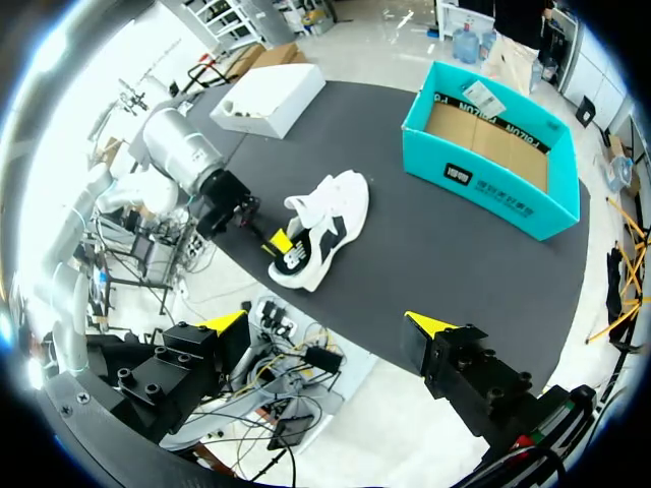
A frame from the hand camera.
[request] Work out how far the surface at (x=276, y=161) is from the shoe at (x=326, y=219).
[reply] Approximately 323 millimetres.
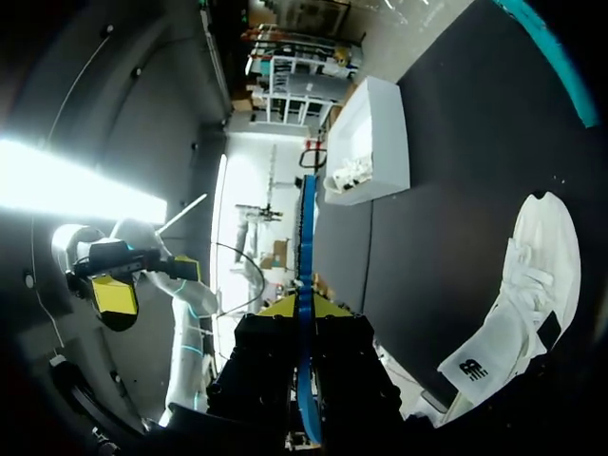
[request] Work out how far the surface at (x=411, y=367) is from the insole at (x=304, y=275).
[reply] Approximately 393 millimetres.
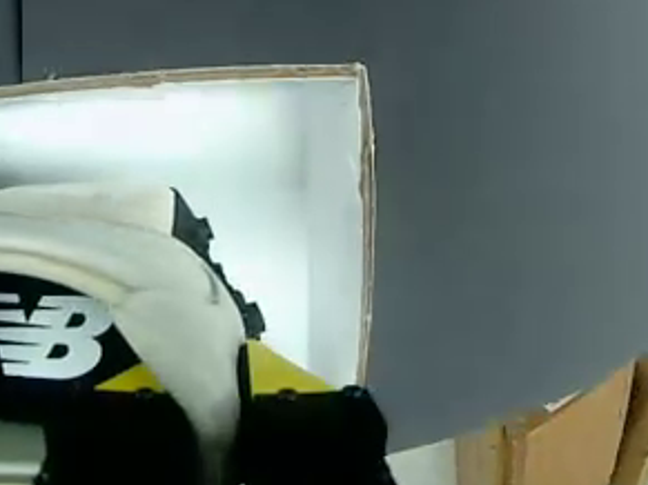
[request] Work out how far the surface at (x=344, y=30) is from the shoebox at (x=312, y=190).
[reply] Approximately 137 millimetres.
